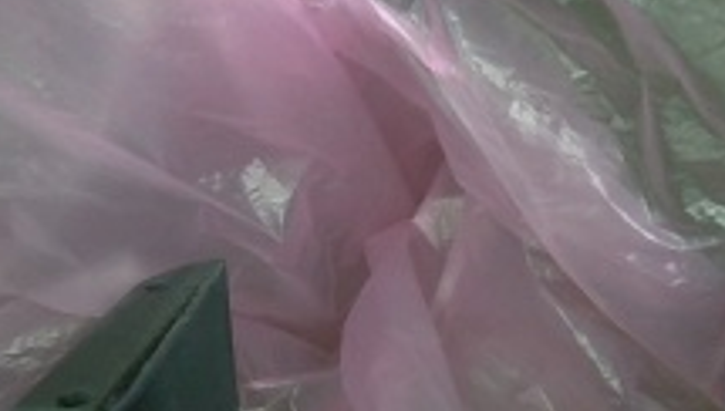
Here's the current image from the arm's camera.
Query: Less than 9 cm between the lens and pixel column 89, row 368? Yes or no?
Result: yes
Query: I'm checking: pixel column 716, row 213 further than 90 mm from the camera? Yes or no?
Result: yes
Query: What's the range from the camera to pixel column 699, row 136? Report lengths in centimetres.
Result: 13.3 cm
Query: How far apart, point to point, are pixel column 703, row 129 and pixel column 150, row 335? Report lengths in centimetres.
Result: 10.5 cm
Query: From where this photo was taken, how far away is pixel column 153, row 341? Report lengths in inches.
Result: 3.1 in
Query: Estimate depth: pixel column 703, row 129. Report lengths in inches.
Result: 5.2 in
